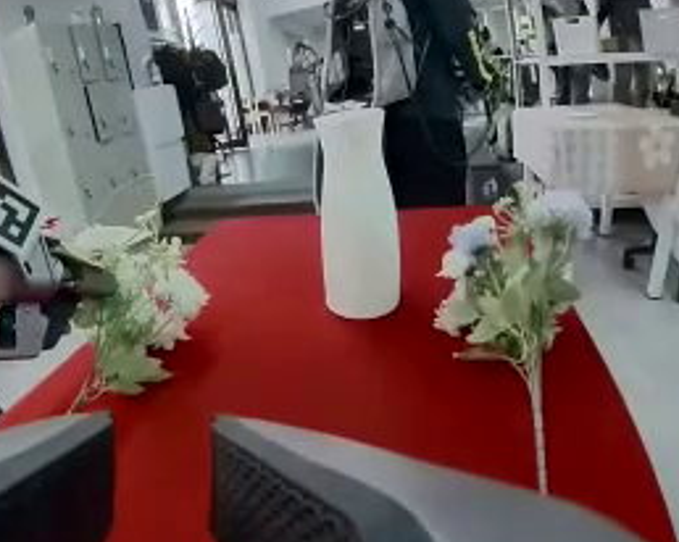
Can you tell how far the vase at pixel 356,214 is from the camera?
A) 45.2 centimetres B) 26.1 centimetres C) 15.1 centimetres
A
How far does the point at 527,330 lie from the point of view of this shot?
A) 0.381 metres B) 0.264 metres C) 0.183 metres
A
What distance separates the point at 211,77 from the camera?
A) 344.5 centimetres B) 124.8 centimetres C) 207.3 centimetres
A
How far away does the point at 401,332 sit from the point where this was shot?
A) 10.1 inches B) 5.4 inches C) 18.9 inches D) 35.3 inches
C
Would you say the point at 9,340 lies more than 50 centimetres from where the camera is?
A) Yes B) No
B
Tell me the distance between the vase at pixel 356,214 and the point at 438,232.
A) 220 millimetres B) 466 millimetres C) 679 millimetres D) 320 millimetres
D
